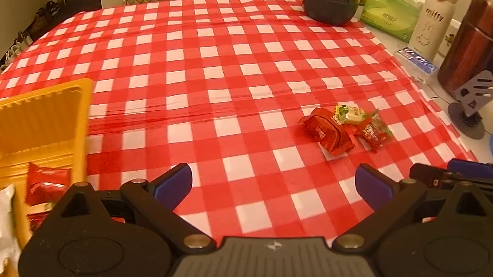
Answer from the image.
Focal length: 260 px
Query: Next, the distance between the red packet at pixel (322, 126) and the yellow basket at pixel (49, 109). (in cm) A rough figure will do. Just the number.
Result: 32
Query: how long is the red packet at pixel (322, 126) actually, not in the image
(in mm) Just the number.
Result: 59
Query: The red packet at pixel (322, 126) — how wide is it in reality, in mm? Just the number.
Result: 37
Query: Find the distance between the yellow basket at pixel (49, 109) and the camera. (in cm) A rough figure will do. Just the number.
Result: 22
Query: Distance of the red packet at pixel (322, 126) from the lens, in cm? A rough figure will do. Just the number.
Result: 29
